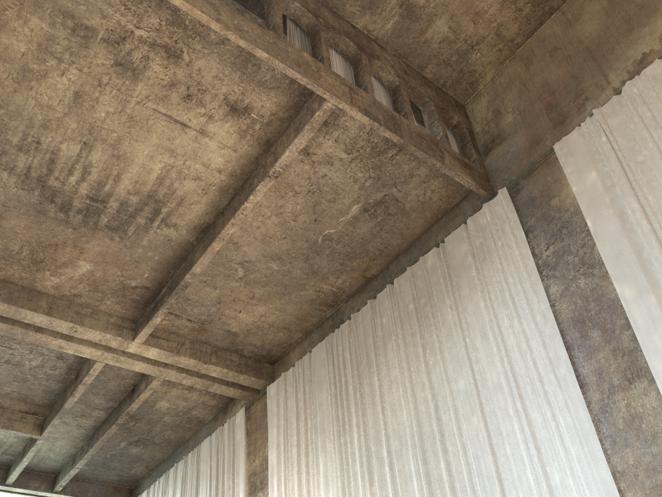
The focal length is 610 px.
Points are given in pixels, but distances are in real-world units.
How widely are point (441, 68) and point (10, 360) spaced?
459 inches

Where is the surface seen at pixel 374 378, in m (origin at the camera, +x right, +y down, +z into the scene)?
(0.83, 2.49, 11.43)

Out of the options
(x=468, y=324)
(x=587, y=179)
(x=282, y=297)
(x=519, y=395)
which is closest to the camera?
(x=519, y=395)

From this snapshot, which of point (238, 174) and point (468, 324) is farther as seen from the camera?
point (238, 174)

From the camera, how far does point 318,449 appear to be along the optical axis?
39.4 feet

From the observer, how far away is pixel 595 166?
358 inches

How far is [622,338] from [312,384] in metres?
7.02

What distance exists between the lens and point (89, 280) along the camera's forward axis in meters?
12.5

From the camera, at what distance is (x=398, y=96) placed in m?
11.1

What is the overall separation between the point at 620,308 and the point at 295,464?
24.3ft

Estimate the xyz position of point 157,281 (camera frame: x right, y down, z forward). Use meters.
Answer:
(-3.60, 0.70, 12.64)

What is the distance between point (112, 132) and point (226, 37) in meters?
2.50

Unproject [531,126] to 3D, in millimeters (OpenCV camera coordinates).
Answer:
(3479, -2089, 10835)

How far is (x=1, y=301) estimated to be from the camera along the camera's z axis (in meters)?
11.9

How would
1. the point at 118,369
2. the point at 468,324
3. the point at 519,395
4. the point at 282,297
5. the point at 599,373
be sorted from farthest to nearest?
the point at 118,369, the point at 282,297, the point at 468,324, the point at 519,395, the point at 599,373

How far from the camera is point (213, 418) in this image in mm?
17025

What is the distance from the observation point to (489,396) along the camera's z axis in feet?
29.4

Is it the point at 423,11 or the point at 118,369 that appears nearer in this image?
the point at 423,11

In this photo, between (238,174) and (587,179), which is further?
(238,174)

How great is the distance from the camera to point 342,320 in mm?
13410

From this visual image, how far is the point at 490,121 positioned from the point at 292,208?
161 inches

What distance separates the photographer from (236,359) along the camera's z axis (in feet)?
48.1

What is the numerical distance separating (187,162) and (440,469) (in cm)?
654
